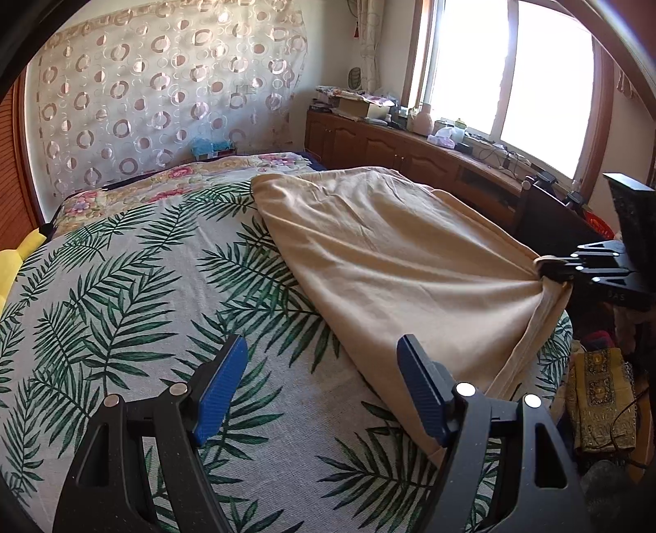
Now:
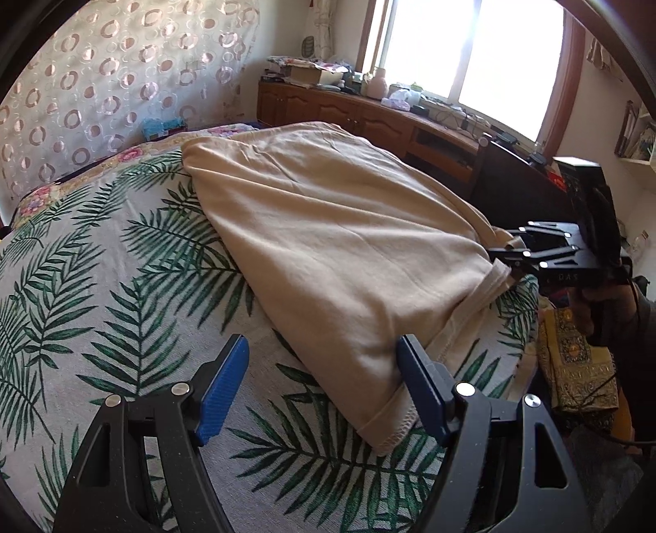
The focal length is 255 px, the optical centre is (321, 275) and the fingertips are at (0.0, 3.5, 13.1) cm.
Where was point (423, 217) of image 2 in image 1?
[481, 267]
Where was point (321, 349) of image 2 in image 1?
[391, 386]
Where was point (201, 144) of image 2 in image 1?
[273, 182]
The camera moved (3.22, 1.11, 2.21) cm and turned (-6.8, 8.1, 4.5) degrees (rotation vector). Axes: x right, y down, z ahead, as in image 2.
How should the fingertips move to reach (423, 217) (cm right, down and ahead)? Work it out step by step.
In image 1: (481, 267)
Lens distortion: too large to triangulate
Depth by eye ≈ 22.2 cm
Right of the camera ≈ 9.6 cm
Down from the camera ≈ -5.5 cm
Offset = (right, down, depth) - fingertips = (9.6, -5.5, 22.2) - (0.0, 3.5, 13.1) = (9.6, -9.0, 9.1) cm
Between the fingers? no
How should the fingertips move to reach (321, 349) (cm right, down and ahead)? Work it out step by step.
In image 1: (391, 386)
Lens distortion: too large to triangulate
Depth by eye ≈ 11.7 cm
Right of the camera = (x - centre x) × depth / focal length = (321 - 321) × 11.7 / 255 = 0.0 cm
Down from the camera = (y - centre y) × depth / focal length = (349 - 275) × 11.7 / 255 = 3.4 cm
Offset = (right, down, depth) - fingertips = (0.0, 3.4, 11.7) - (0.0, 3.5, 13.1) = (0.0, -0.1, -1.4) cm
Between the fingers? yes
